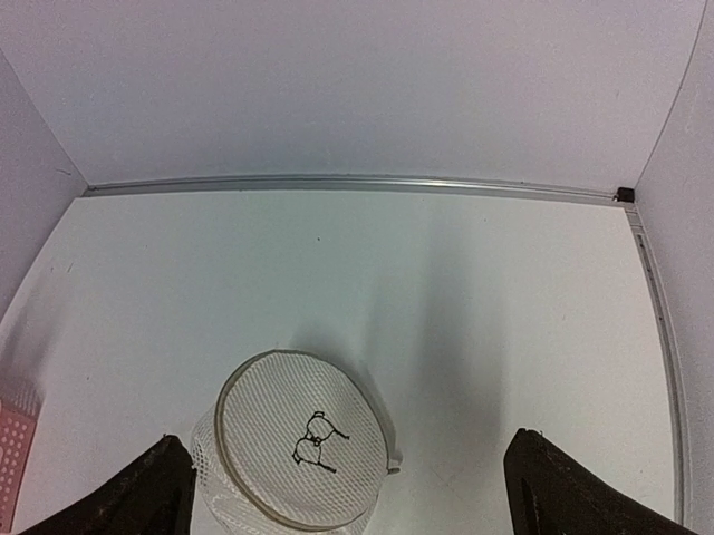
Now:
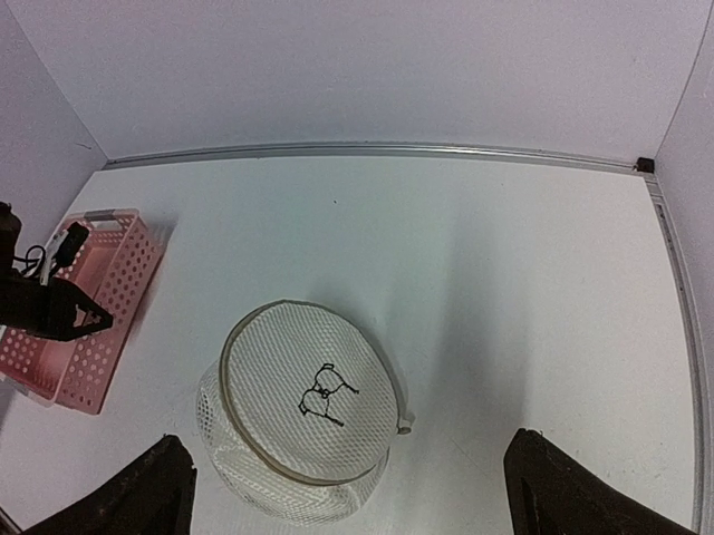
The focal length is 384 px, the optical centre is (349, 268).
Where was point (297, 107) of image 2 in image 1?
[279, 140]
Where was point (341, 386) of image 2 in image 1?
[332, 433]
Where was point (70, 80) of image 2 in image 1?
[51, 105]
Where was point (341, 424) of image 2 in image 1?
[334, 470]
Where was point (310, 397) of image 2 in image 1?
[303, 446]
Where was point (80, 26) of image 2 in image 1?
[61, 51]
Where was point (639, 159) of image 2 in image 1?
[620, 189]
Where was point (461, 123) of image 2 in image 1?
[443, 156]
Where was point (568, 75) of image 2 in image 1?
[551, 109]
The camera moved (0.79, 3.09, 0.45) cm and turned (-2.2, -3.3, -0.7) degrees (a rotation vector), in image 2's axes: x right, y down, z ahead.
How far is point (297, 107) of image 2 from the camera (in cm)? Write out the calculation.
Same point in image 1: (279, 140)
Lens distortion: too large to triangulate
Estimated depth ≈ 58.5 cm
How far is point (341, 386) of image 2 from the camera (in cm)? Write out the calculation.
Same point in image 1: (332, 433)
Lens distortion: too large to triangulate
Estimated depth ≈ 30.4 cm
